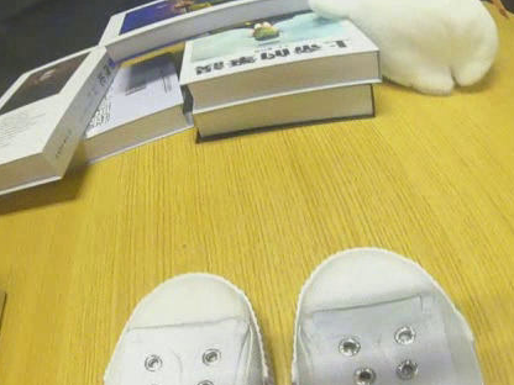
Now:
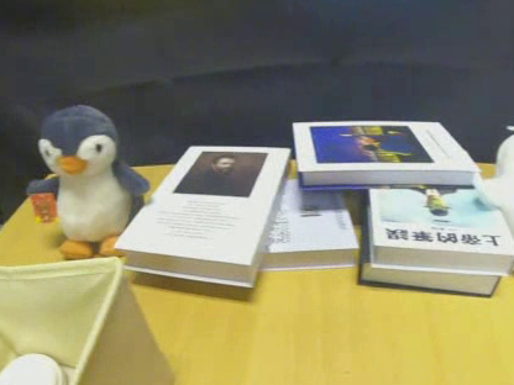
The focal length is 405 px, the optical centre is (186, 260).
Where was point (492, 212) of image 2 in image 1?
[337, 23]
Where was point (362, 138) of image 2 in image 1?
[177, 3]
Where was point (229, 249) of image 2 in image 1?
[27, 145]
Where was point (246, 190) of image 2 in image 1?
[58, 88]
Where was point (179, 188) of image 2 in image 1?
[0, 112]
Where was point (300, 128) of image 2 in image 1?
[116, 18]
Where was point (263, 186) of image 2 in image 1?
[76, 79]
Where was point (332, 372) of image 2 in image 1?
[167, 247]
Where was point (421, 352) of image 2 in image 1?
[284, 196]
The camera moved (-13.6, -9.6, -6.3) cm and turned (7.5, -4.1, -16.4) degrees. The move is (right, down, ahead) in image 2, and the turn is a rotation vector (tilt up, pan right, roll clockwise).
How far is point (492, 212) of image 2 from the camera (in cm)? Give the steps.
Same point in image 1: (337, 23)
Lens distortion: too large to triangulate
Depth by eye ≈ 38.0 cm
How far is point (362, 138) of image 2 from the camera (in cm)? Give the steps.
Same point in image 1: (177, 3)
Lens distortion: too large to triangulate
Depth by eye ≈ 52.2 cm
